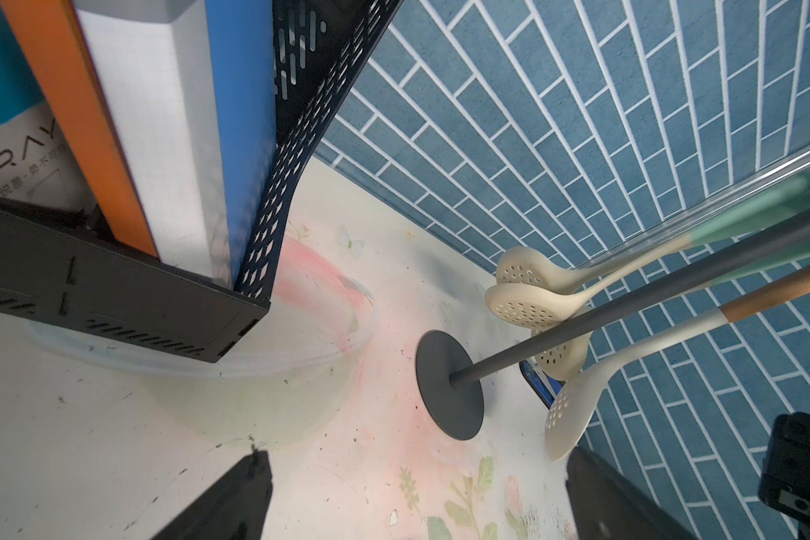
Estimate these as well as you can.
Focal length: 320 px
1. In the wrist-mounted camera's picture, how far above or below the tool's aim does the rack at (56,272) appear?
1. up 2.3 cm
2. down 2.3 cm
1
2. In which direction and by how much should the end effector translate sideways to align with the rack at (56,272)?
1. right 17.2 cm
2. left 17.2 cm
2
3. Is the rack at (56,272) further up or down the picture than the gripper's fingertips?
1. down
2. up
2
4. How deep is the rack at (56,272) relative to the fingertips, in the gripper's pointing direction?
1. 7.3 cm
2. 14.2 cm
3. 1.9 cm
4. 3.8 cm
1
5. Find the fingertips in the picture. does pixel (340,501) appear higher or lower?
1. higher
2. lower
2
